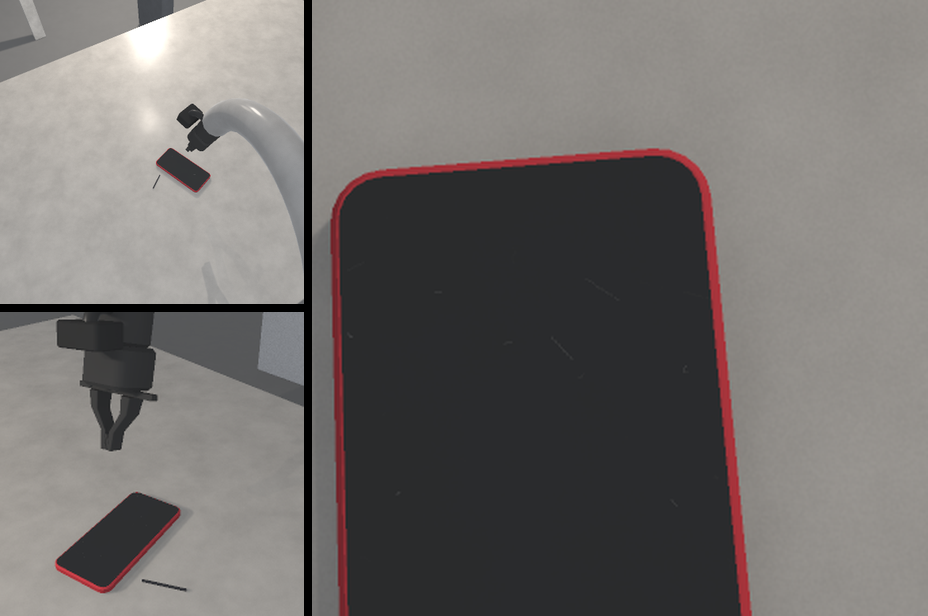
depth from camera for the phone seen at 525,425
Measure in centimetres. Roughly is fine.
About 21 cm
Pixel 403,280: more than 10 cm from the lens or not?
Yes
Pixel 619,594 — depth (centimetres)? Roughly is fine.
About 21 cm
From the camera, how far is pixel 641,4 (centimetres)? Roughly is fine.
About 24 cm
Could you estimate how far pixel 917,587 is from the camera (centimetres)? Roughly is fine.
About 22 cm
Work out how far pixel 917,587 is from pixel 347,479. Measure in centimetres. Roughly is fine.
About 10 cm
I want to know how far pixel 604,1 is from the camera. Measure in centimetres. Roughly is fine.
About 24 cm
